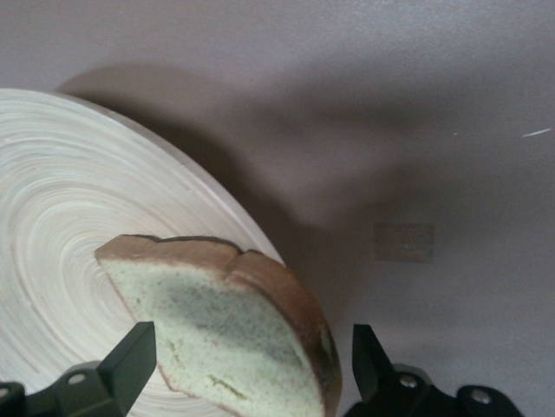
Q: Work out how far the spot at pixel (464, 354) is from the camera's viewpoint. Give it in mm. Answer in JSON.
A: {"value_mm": 191}
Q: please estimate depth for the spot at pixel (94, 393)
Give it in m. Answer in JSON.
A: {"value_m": 0.100}
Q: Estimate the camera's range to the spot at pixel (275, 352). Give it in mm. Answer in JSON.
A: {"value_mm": 147}
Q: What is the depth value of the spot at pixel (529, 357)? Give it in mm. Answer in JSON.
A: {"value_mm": 179}
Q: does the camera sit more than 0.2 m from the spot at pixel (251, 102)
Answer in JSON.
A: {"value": false}
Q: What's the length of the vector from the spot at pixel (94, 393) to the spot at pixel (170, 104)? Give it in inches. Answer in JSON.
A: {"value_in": 5.5}
